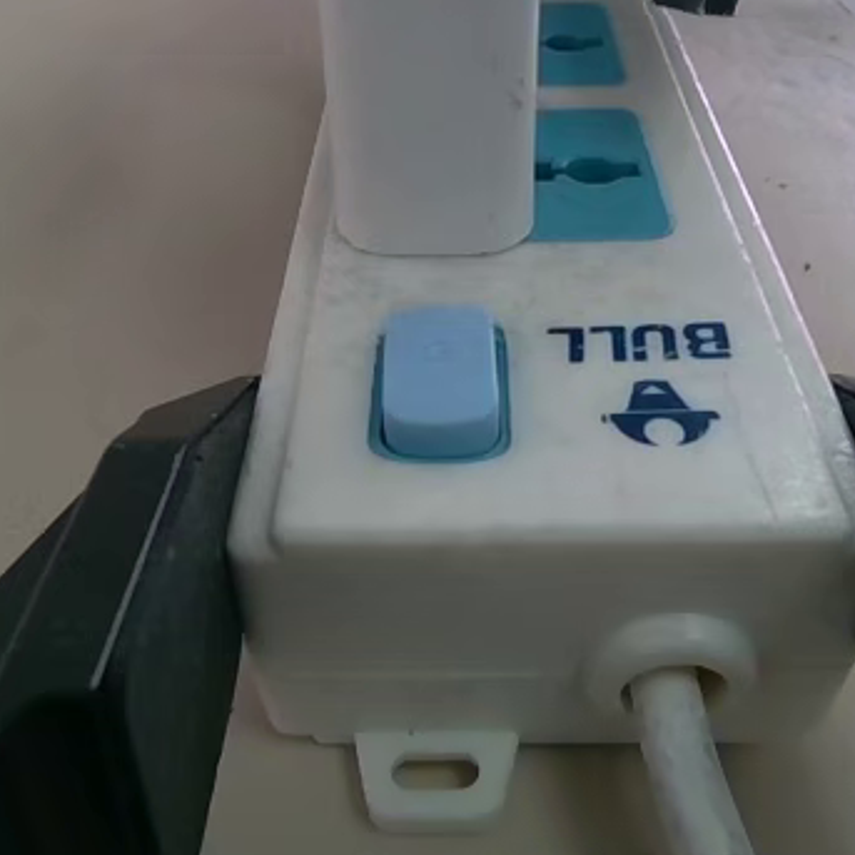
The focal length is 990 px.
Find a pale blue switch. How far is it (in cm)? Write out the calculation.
Location: (439, 390)
Opposite edges: (380, 383), (499, 383)
Size in the image = 499 − 380 = 119 px
Physical size ≈ 1.1 cm
Depth = focal length × physical size / size in the image = 990 × 1.1 / 119 = 9.2 cm
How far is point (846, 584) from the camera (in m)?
0.082
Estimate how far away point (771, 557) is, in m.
0.081
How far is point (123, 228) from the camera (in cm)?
18.1
